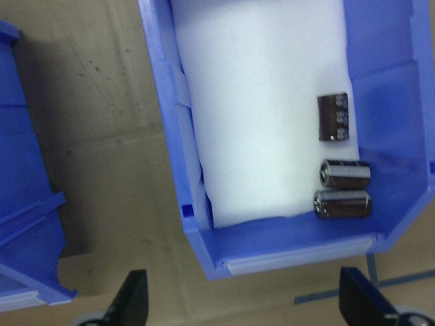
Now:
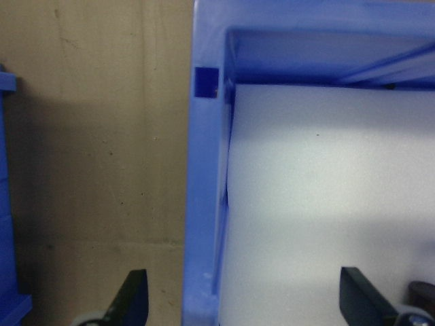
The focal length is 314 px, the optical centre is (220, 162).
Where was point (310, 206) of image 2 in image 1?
[240, 61]
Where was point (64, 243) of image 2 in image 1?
[78, 146]
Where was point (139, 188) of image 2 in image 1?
[123, 89]
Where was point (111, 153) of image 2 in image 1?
[97, 69]
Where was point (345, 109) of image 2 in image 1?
out of view
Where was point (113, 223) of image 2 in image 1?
[110, 120]
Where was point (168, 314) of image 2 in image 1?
[167, 181]
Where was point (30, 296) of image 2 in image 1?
[62, 193]
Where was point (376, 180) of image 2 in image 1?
[277, 31]
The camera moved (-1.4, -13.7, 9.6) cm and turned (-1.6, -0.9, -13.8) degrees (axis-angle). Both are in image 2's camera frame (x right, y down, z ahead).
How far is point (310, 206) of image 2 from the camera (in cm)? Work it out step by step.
In image 1: (240, 61)
Lens distortion: small
Without the rotation = (240, 61) rotated by (1.6, 0.9, 13.8) degrees = (270, 60)
Shift in y = 60 − 206 = -146 px
Pixels from centre = 60 − 162 = -102 px
Depth = (focal length × move down − pixels from centre × move ahead) ÷ shift = (314 × (-13.7) − (-102) × 9.6) ÷ (-146) = (-4301.8 − (-979.2)) ÷ (-146) = -3322.6 ÷ (-146) = 22.8 cm
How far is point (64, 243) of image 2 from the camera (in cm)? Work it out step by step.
In image 1: (78, 146)
Lens distortion: small
Without the rotation = (78, 146) rotated by (1.6, 0.9, 13.8) degrees = (92, 105)
Shift in y = 105 − 243 = -138 px
Pixels from centre = 105 − 162 = -57 px
Depth = (focal length × move down − pixels from centre × move ahead) ÷ shift = (314 × (-13.7) − (-57) × 9.6) ÷ (-138) = (-4301.8 − (-547.2)) ÷ (-138) = -3754.6 ÷ (-138) = 27.2 cm
